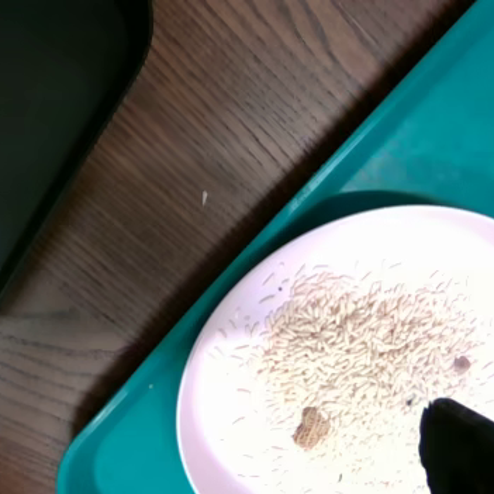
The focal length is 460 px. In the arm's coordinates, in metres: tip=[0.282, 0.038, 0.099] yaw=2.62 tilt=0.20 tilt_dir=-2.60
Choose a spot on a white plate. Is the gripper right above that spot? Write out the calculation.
White plate: at (421, 238)
Spot straight below the gripper: (179, 262)
Offset right in the picture ≈ 0.101 m
Offset up in the picture ≈ 0.012 m
Picture right, in the arm's axes = (cos(yaw), sin(yaw)) = (cos(2.62), sin(2.62)) = (-0.867, 0.498)
Picture up, in the arm's axes = (-sin(yaw), cos(yaw)) = (-0.498, -0.867)
Move = offset right × picture right + offset up × picture up = 0.101 × (-0.867, 0.498) + 0.012 × (-0.498, -0.867) = (-0.094, 0.040) m
Goal = tip + move = (0.282, 0.038) + (-0.094, 0.040) = (0.188, 0.078) m
Distance to move = √((-0.094)² + 0.040²) = 0.102 m
Lined up (within 0.02 m)? 0.102 ≥ 0.02, so no
